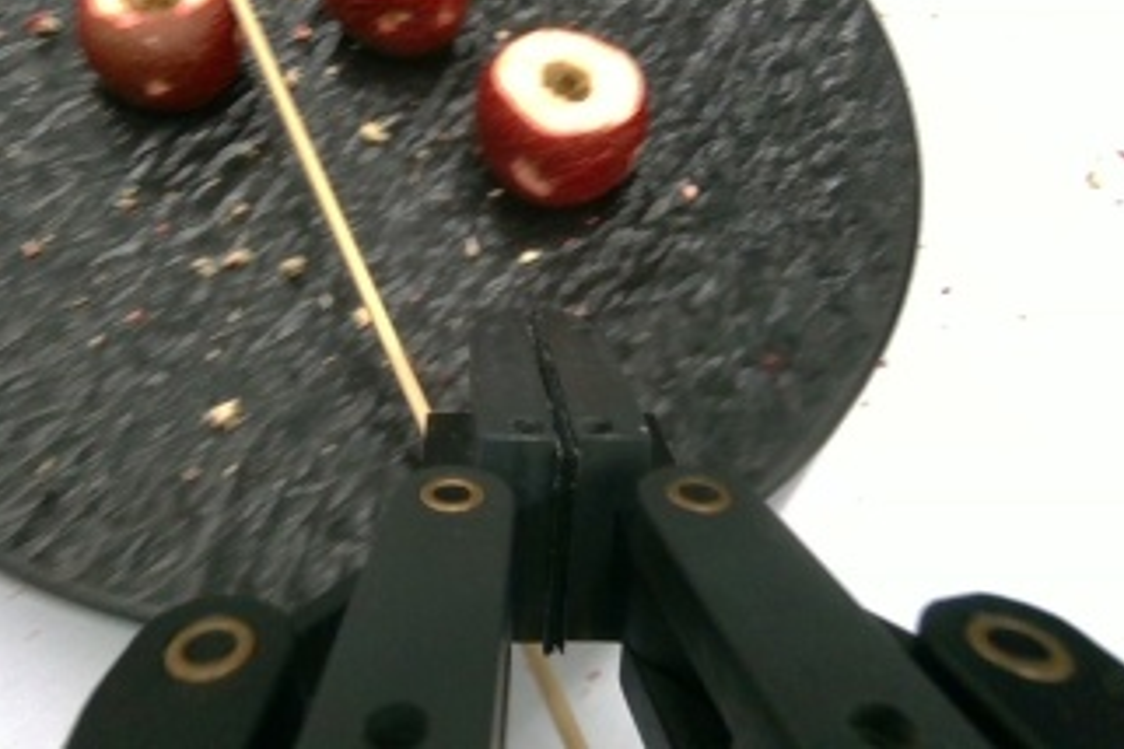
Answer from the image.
(1) If something were placed exactly halfway between the fruit near (562, 85) and the thin wooden skewer near (246, 12), would it appear to the right of the fruit near (562, 85)?
[1] yes
[2] no
Solution: 2
(2) Would pulling the black plate near (5, 376) to the left bring it closer to the centre of the photo?
[1] no
[2] yes
Solution: 1
(3) For someone standing across from the camera and looking straight back at it, is the fruit near (562, 85) to the left or right of the thin wooden skewer near (246, 12)?
[1] right
[2] left
Solution: 2
